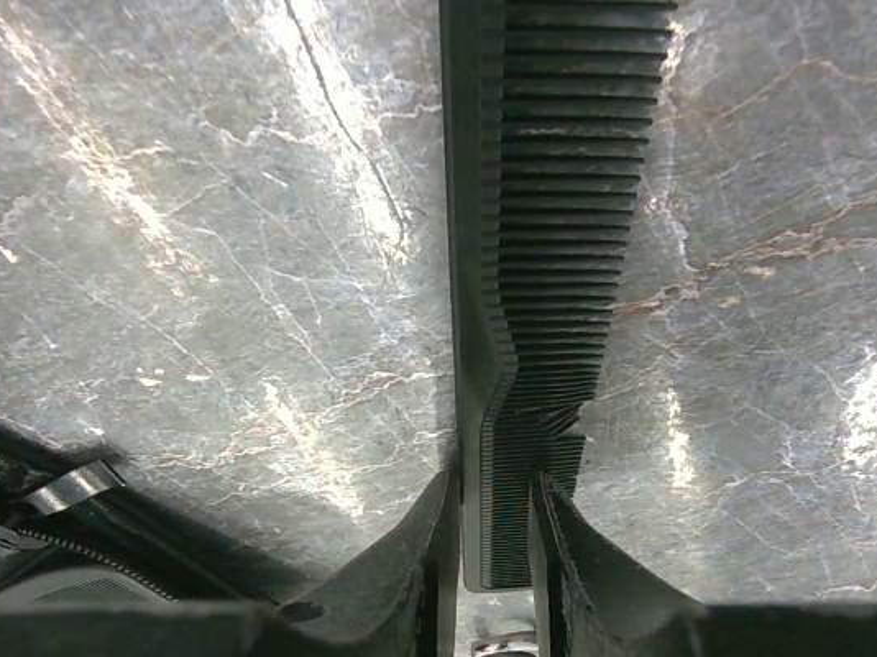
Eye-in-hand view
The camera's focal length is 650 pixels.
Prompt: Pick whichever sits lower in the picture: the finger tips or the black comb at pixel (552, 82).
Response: The finger tips are lower in the picture.

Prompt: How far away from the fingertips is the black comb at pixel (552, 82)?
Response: Measured at the fingertips, my distance to the black comb at pixel (552, 82) is 4in.

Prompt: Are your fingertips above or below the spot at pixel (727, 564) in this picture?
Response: The fingertips appear above the spot at pixel (727, 564) in the picture.

